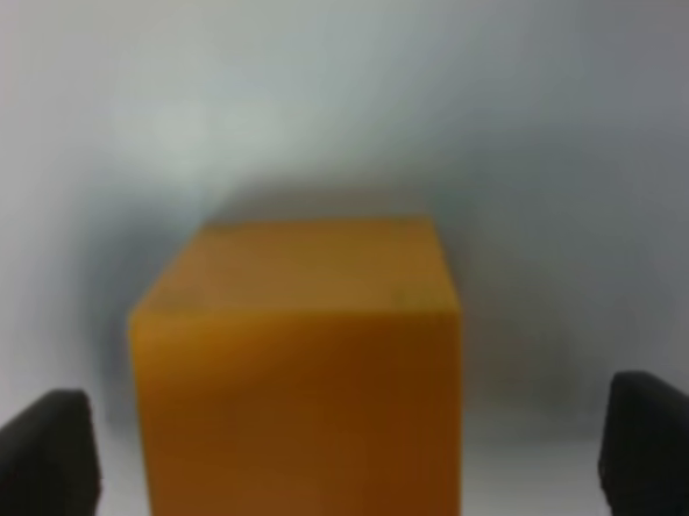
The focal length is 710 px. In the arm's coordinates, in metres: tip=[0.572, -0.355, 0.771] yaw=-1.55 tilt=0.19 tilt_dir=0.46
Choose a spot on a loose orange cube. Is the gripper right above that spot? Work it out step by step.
Loose orange cube: pixel (293, 366)
Where the gripper would land: (333, 414)
Offset right in the image ≈ -0.005 m
Offset up in the image ≈ 0.022 m
Image right, in the arm's axes = (cos(yaw), sin(yaw)) = (cos(-1.55), sin(-1.55)) = (0.021, -1.000)
Image up, in the arm's axes = (-sin(yaw), cos(yaw)) = (1.000, 0.021)
Move = offset right × image right + offset up × image up = -0.005 × (0.021, -1.000) + 0.022 × (1.000, 0.021) = (0.022, 0.005) m
New position = tip + move = (0.572, -0.355) + (0.022, 0.005) = (0.594, -0.350) m
Distance to move = √(0.022² + 0.005²) = 0.023 m
Lined up (within 0.02 m)? 0.023 ≥ 0.02, so no
